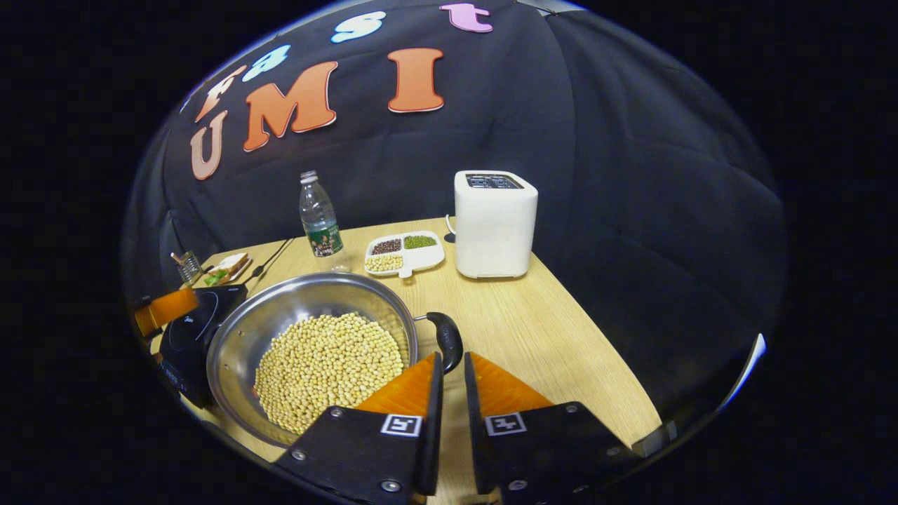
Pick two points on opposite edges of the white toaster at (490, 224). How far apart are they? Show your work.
True size: about 11.3 cm
Edge pixels: (455, 224), (534, 224)
Apparent size = 534 - 455 = 79 px
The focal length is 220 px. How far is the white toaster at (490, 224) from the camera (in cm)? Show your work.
Distance = focal length * true size / apparent size = 220 * 11.3 / 79 = 31.5 cm
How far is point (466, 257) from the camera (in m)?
0.337
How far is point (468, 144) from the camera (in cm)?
59.2
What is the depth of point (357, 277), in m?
0.256
